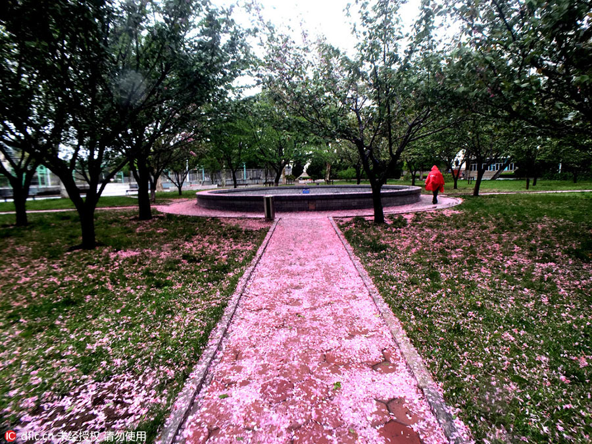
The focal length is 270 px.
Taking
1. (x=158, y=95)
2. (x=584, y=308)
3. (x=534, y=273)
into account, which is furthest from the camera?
(x=158, y=95)

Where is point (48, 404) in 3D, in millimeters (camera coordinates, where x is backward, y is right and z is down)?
(-2379, -2205, 1623)

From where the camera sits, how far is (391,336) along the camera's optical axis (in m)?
3.33

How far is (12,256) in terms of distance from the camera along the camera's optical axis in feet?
22.0

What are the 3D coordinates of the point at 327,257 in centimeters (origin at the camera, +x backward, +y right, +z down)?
(-638, 75, 85)

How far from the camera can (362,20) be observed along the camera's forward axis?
777cm

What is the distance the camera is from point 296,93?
333 inches

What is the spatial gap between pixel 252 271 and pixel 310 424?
3630mm

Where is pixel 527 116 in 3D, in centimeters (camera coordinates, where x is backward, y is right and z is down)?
(-590, 512, -233)

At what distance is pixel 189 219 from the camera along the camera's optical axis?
39.5 feet

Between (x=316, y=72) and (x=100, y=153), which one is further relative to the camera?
(x=316, y=72)

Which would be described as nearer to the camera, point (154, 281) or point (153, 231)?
point (154, 281)

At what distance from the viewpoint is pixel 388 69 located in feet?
25.7

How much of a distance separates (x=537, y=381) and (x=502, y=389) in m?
0.39

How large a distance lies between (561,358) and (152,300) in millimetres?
5313

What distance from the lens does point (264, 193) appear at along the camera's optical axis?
20844 mm

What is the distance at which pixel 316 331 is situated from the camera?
3.47 metres

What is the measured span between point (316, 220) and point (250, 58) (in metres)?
6.15

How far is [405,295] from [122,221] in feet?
39.4

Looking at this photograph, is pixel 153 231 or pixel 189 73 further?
pixel 153 231

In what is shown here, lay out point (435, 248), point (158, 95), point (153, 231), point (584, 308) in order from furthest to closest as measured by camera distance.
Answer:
point (153, 231) → point (158, 95) → point (435, 248) → point (584, 308)

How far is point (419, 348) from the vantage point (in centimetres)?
305

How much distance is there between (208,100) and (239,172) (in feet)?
130
